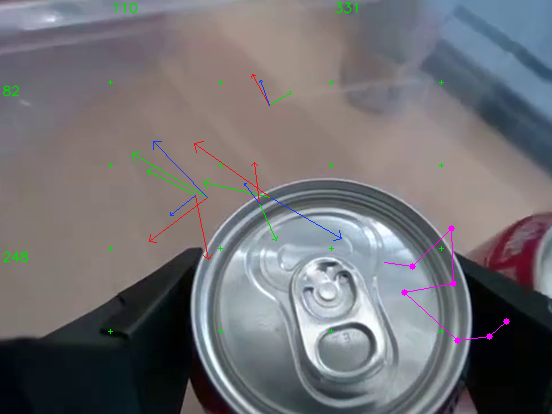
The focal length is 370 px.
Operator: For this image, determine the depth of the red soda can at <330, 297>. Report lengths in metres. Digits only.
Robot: 0.079
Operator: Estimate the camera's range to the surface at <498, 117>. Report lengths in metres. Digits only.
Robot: 0.268
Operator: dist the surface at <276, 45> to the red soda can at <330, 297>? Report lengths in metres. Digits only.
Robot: 0.270
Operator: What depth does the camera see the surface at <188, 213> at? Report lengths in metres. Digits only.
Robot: 0.242
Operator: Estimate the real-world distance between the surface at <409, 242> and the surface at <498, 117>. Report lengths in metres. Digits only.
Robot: 0.240
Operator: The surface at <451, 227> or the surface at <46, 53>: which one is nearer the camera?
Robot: surface at <451, 227>
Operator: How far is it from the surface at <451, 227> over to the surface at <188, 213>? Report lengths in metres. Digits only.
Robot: 0.171
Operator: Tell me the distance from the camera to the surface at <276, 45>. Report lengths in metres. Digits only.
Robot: 0.303
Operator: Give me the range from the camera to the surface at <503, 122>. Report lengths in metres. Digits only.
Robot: 0.267
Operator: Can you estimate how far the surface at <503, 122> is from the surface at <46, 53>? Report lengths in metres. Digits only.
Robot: 0.355
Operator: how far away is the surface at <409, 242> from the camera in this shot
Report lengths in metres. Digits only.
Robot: 0.085
